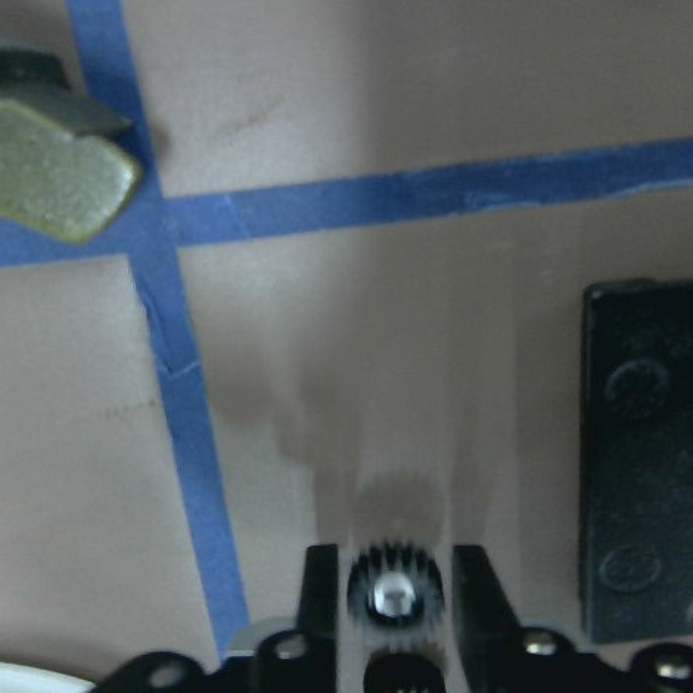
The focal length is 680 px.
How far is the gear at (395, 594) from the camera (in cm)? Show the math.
Real span ≈ 2.4 cm
Opposite edges: (395, 544), (395, 646)
Span in pixels = 646 - 544 = 102 px
Distance from the camera = focal length · real span / span in pixels = 680 · 2.4 / 102 = 16.0 cm
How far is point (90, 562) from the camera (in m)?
0.167
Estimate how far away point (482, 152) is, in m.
0.134
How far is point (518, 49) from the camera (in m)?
0.127
